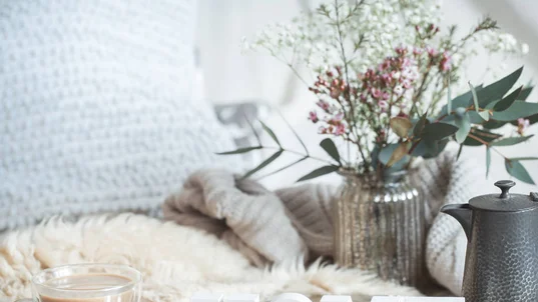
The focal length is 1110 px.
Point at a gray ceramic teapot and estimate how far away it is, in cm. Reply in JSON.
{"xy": [511, 266], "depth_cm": 125.6}
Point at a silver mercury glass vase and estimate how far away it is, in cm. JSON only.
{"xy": [381, 227], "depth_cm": 157.2}
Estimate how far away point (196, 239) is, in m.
1.69
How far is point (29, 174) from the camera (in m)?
1.80
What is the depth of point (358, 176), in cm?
156.3
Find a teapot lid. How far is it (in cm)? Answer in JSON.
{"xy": [505, 199], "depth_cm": 126.8}
